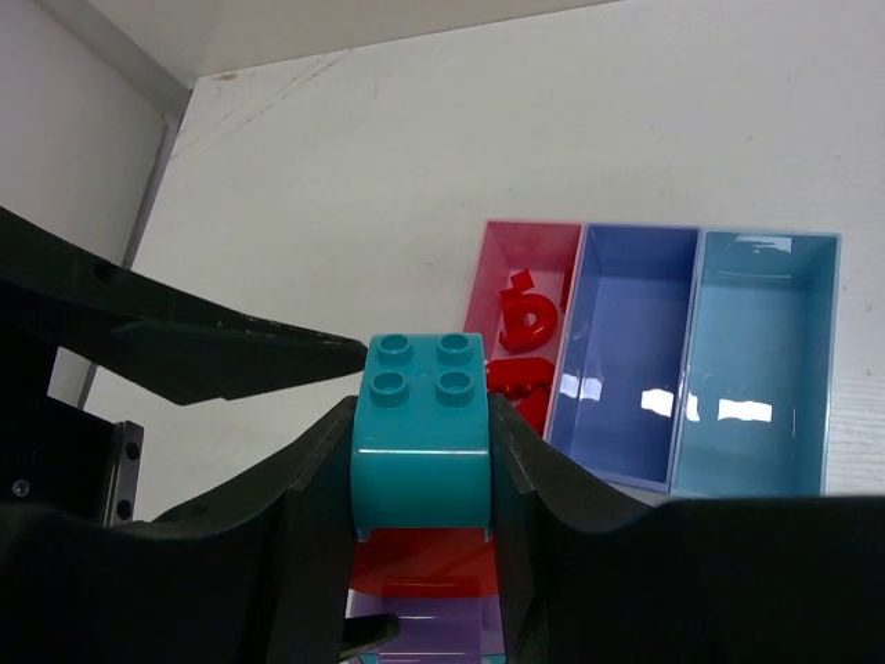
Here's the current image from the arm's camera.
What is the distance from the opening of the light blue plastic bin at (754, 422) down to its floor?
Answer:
Roughly 65 millimetres
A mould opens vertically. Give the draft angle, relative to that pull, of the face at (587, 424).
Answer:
Roughly 88°
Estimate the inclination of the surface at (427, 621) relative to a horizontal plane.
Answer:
Roughly 30°
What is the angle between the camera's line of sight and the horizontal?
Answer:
Roughly 61°
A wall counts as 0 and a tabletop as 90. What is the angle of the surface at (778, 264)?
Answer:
Roughly 1°
